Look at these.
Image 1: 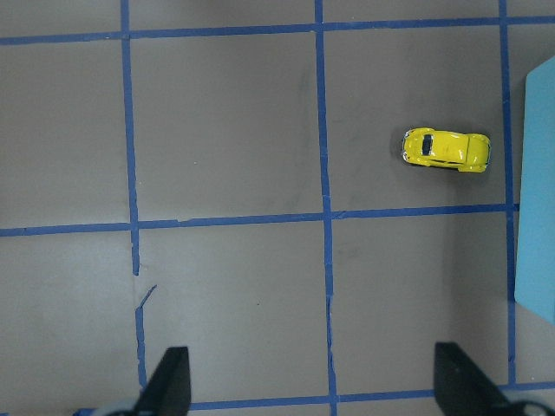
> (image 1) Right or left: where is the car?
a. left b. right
b
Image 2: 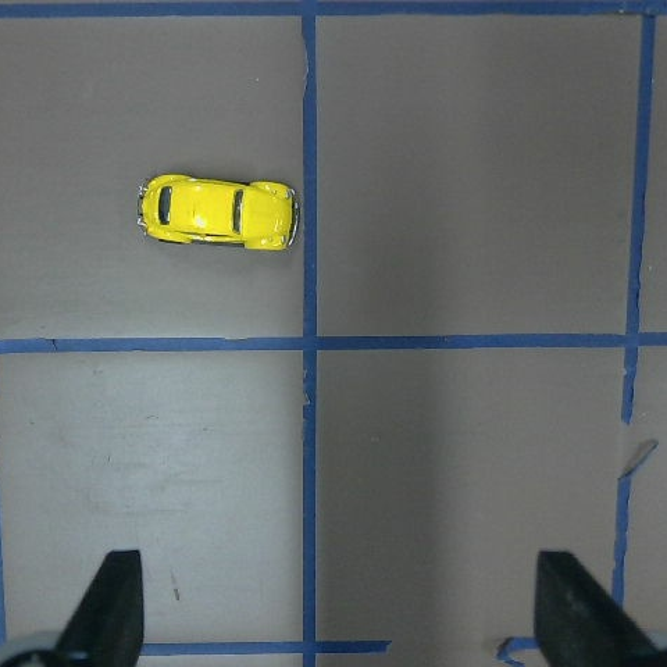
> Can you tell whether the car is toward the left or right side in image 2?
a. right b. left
b
